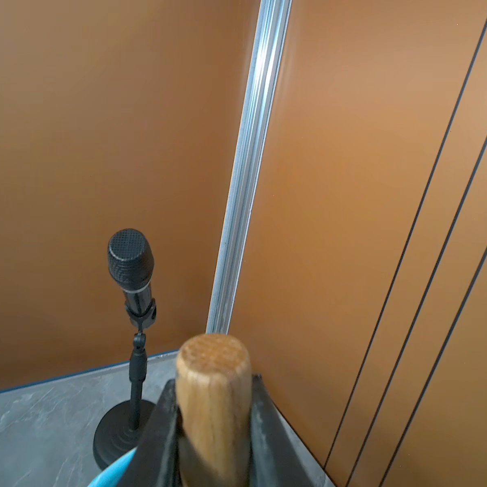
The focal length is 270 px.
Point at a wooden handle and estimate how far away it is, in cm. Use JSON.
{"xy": [212, 360], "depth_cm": 7.1}
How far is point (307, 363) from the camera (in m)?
0.487
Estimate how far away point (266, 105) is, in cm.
55.6
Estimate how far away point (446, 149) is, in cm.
31.2
